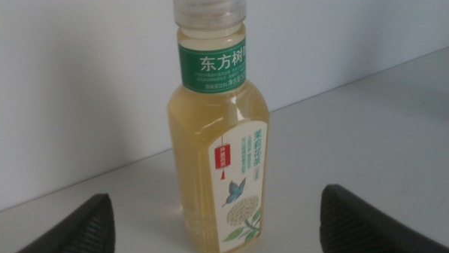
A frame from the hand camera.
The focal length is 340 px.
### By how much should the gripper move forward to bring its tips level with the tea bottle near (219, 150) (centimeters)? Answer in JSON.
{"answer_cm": 9.7}

